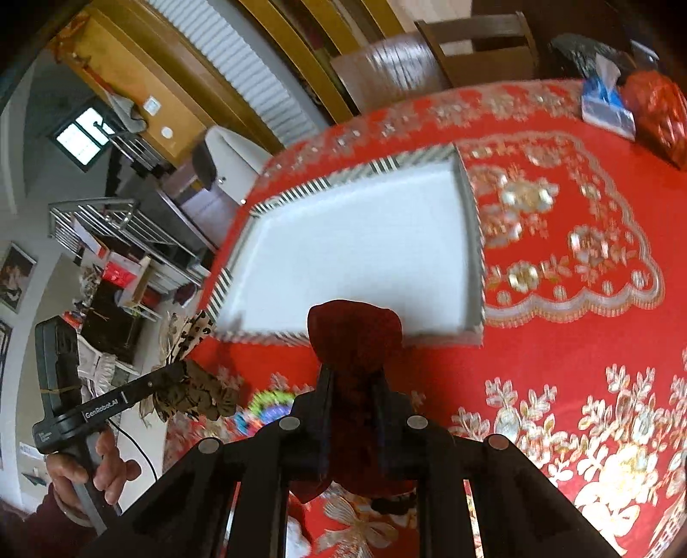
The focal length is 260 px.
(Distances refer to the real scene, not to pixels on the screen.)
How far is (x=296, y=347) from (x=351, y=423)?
0.17 meters

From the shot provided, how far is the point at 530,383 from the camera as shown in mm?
151

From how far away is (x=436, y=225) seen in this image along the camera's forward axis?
0.25m

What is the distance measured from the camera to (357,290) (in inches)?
10.36

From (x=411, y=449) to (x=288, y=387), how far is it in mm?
204

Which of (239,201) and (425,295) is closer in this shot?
(425,295)

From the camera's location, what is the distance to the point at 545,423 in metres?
0.13

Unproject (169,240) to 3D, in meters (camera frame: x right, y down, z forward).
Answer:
(-1.541, -0.559, 1.887)

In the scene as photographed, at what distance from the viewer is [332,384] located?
99 millimetres

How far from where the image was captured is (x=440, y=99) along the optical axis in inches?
15.43

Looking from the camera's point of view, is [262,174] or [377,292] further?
[262,174]

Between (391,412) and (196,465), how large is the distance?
0.06 m

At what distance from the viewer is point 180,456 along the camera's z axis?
0.28 meters

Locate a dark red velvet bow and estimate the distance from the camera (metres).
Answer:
(354,328), 0.131 metres

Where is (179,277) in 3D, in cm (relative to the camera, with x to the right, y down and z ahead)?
(-163.9, -26.3, 222.3)

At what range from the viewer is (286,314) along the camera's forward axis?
29.5 centimetres

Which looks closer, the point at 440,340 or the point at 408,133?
the point at 440,340

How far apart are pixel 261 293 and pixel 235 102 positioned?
1.02 metres
